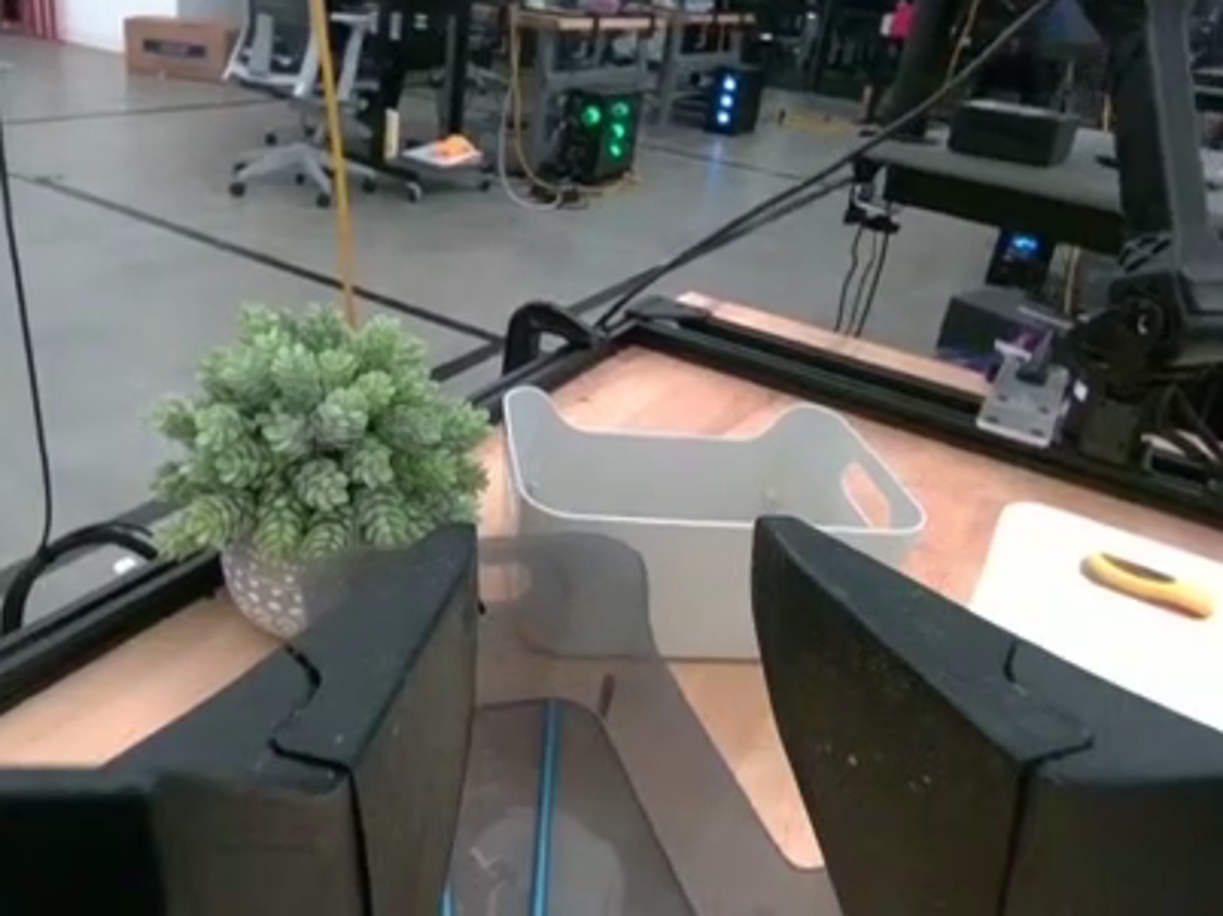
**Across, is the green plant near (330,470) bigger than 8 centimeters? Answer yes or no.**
Yes.

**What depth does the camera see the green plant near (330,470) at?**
Around 40.1 centimeters.

